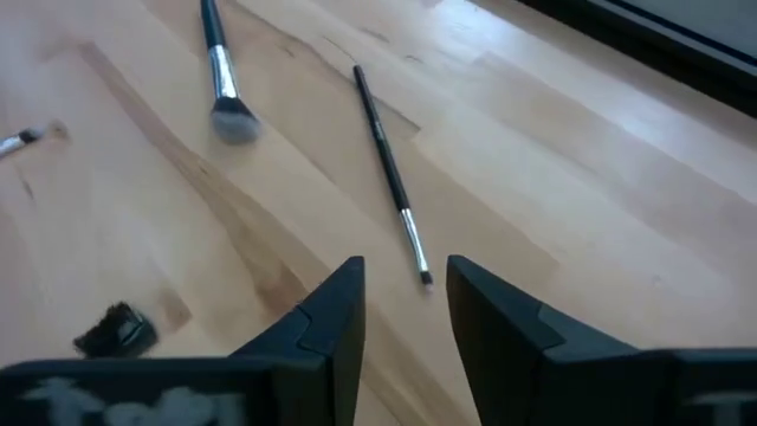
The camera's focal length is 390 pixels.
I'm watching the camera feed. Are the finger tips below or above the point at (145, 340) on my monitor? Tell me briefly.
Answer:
In the image, the finger tips are above the point at (145, 340).
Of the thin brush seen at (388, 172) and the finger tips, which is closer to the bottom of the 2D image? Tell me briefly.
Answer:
The finger tips are closer to the bottom edge than the thin brush seen at (388, 172).
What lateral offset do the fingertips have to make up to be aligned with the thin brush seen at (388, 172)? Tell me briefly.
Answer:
From here, 0.2 inches to the left.
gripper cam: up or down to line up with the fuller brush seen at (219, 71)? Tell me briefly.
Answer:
Head up to aim at the fuller brush seen at (219, 71).
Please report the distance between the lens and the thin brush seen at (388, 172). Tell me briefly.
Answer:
Estimated at 7.8 inches.
